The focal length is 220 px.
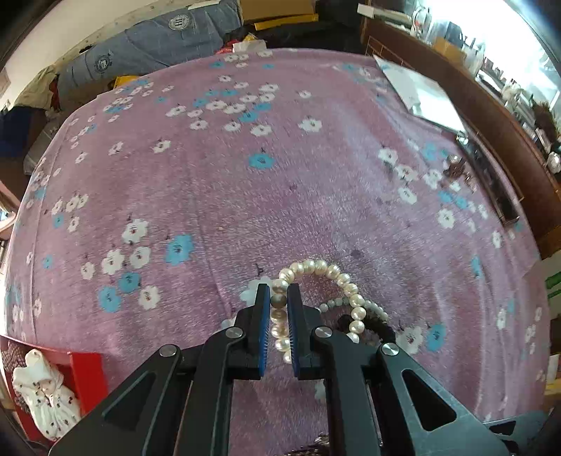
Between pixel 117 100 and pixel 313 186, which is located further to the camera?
pixel 117 100

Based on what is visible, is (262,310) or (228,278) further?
(228,278)

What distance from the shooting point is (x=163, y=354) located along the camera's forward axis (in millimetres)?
61

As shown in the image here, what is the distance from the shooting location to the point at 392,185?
0.183m

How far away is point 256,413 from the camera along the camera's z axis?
0.347 feet

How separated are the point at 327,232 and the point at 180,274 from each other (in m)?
0.113

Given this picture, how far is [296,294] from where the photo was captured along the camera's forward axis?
108 millimetres

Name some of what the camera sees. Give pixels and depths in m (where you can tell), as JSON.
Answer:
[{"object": "white sheet", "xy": [424, 98], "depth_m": 0.258}, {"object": "pink flowered cloth", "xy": [281, 182], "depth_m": 0.179}, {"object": "red box", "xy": [88, 365]}, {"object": "pearl bracelet", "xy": [317, 267]}, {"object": "white patterned scrunchie", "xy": [42, 393]}]

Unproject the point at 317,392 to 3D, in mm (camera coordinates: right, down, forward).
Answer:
(25, 105, 113)

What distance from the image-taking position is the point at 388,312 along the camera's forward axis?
13.6 cm

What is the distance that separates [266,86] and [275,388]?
334 millimetres

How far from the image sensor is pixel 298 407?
0.108 m

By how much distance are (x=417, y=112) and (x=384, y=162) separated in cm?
16.1

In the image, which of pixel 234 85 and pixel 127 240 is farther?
pixel 234 85

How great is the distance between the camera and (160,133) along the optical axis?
8.15 inches

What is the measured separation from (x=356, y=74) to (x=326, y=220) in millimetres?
307

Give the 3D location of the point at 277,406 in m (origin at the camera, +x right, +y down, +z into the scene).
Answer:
(-0.001, 0.113, 0.108)

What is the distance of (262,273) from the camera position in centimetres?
14.7
